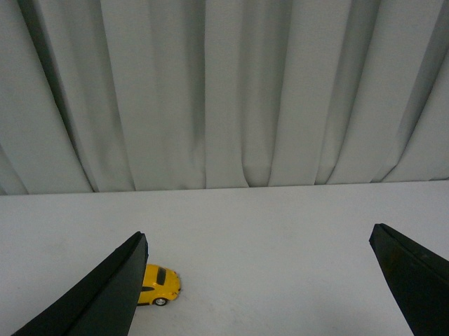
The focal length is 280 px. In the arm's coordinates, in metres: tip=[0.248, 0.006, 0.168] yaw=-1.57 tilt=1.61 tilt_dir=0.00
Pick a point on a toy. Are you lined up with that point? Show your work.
Toy: at (159, 284)
Where the gripper would land if lowered vertically: below the image
Gap right in the image ≈ -0.092 m
Gap up in the image ≈ 0.162 m
Image right, in the arm's axes = (cos(yaw), sin(yaw)) = (cos(-1.57), sin(-1.57)) = (0.001, -1.000)
Image up, in the arm's axes = (-sin(yaw), cos(yaw)) = (1.000, 0.001)
Move = gap right * image right + gap up * image up = -0.092 * (0.001, -1.000) + 0.162 * (1.000, 0.001) = (0.162, 0.092) m
Goal = tip + move = (0.248, 0.006) + (0.162, 0.092) = (0.410, 0.098) m
Length of the move = sqrt(0.162^2 + 0.092^2) = 0.186 m
Lined up (within 0.02 m)? 0.186 >= 0.02, so no
